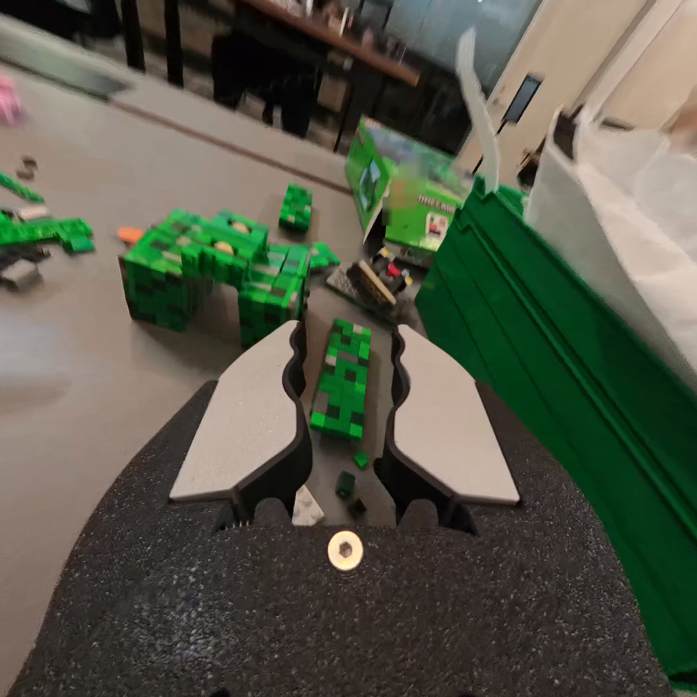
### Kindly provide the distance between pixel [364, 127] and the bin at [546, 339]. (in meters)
I get 0.467 meters.

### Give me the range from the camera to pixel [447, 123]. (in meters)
I'd estimate 3.333 meters.

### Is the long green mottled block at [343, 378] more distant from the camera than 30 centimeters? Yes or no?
No.

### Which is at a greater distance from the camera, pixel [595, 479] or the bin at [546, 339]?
The bin at [546, 339], I'd say.

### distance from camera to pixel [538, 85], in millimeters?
It's roughly 2253 millimeters from the lens.

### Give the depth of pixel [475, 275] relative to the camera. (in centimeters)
About 22.7 centimeters from the camera.

